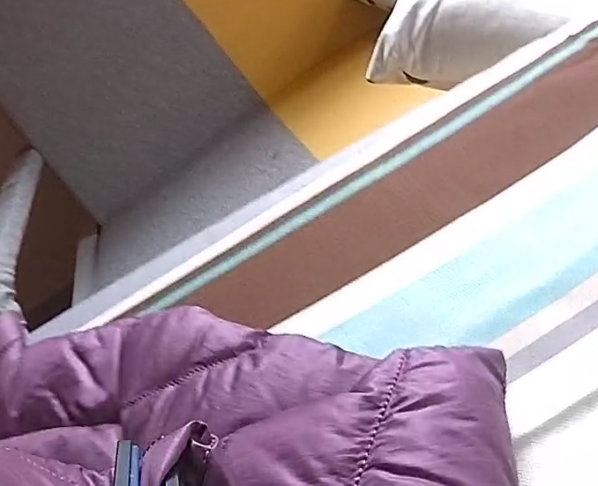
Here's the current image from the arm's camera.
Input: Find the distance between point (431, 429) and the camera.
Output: 12.1 centimetres
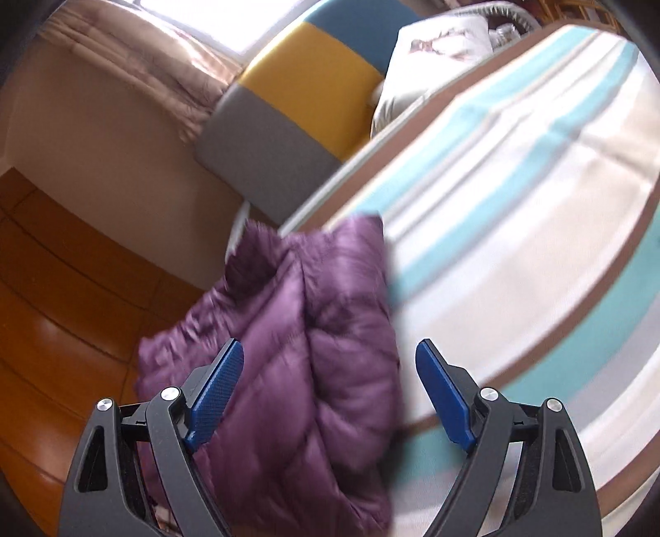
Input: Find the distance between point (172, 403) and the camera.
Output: 6.3 centimetres
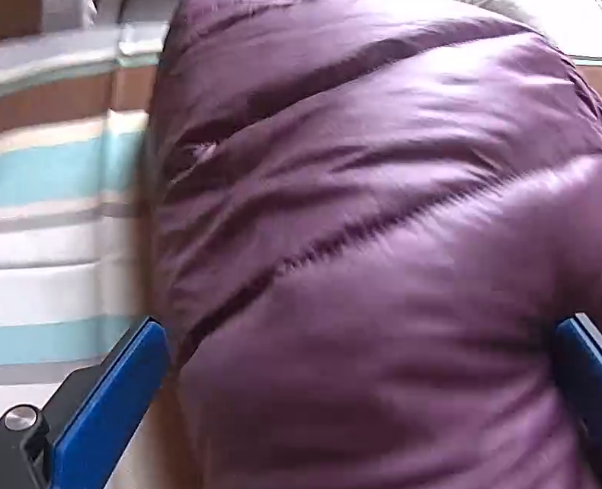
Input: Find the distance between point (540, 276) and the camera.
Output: 10.3 centimetres
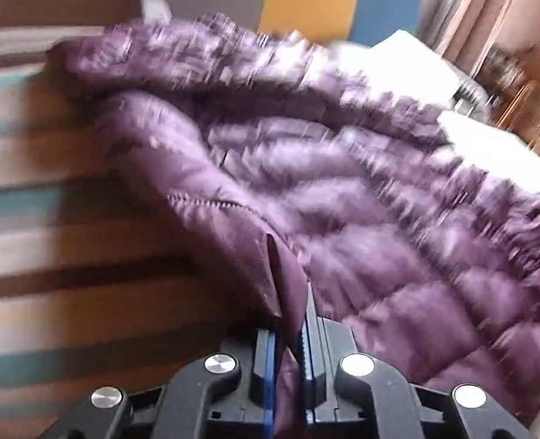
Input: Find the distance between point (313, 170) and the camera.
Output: 28.5 centimetres
